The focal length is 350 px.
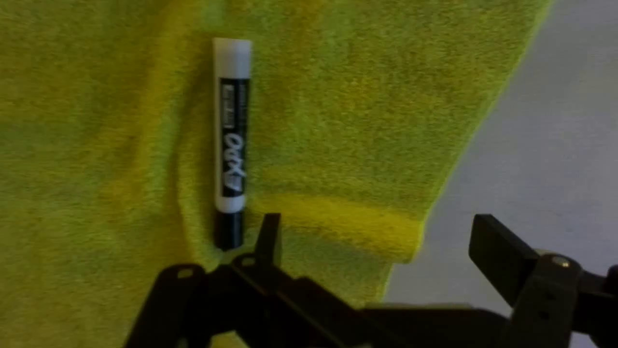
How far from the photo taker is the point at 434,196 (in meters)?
0.220

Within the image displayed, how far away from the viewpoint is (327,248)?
0.748ft

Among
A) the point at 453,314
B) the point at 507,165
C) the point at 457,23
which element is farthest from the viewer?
the point at 507,165

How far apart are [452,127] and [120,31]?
187 millimetres

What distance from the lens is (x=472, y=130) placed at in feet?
0.675

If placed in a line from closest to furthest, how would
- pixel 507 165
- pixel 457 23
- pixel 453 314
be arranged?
pixel 453 314 → pixel 457 23 → pixel 507 165

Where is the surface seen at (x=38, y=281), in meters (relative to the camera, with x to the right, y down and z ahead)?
(-0.178, 0.069, 0.233)

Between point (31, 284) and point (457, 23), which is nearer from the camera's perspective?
point (457, 23)

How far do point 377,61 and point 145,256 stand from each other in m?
0.187

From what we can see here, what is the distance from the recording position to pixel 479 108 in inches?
7.89

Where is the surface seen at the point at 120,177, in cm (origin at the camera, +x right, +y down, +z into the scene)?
(-11.2, 0.1, 21.0)

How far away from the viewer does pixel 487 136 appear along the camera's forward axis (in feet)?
0.684

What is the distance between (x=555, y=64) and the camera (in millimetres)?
194

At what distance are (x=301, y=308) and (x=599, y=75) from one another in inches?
8.50

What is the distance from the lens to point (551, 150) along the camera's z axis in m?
0.213

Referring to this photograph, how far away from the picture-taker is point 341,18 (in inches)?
7.12

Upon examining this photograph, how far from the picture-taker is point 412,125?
202 mm

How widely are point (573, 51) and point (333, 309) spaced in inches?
7.88

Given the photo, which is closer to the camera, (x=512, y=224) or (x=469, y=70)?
(x=469, y=70)

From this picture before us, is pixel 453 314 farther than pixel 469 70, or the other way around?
pixel 469 70

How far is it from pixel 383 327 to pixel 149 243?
0.190m

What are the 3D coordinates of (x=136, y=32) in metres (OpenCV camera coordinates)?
(-0.090, -0.074, 0.182)
